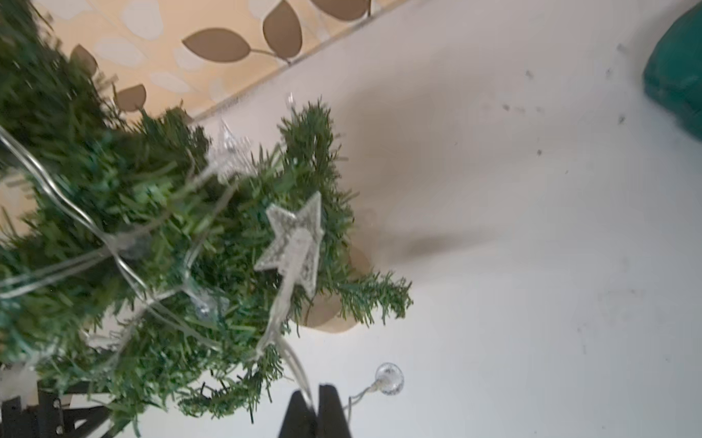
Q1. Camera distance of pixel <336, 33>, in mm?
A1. 560

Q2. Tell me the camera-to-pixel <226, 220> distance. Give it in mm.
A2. 161

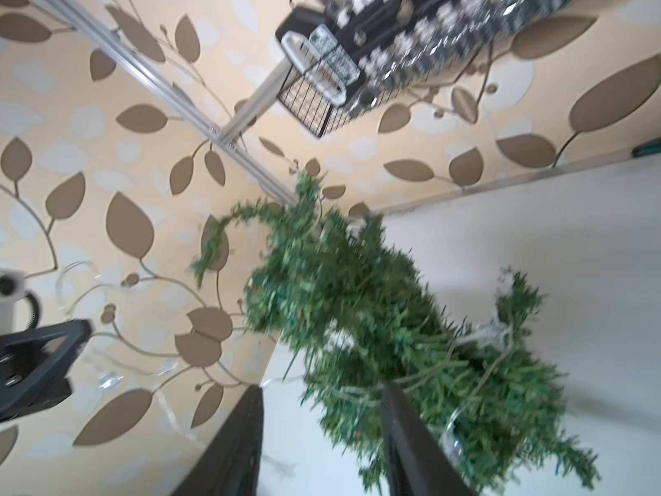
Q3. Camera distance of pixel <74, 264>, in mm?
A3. 595

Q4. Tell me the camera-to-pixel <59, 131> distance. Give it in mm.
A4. 588

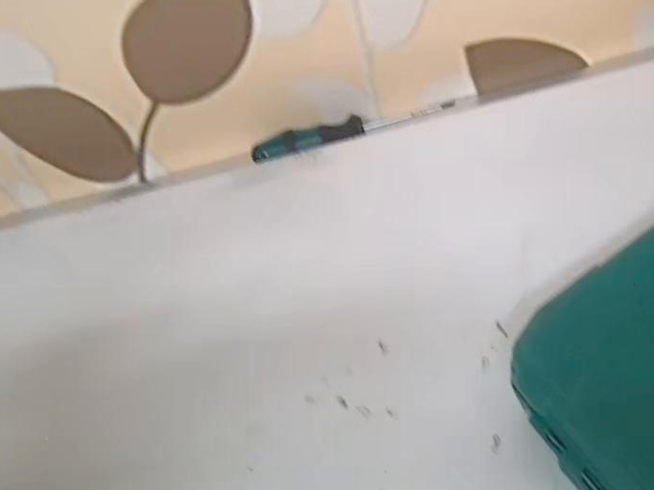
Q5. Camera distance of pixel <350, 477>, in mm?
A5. 350

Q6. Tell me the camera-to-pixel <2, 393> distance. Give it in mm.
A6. 477

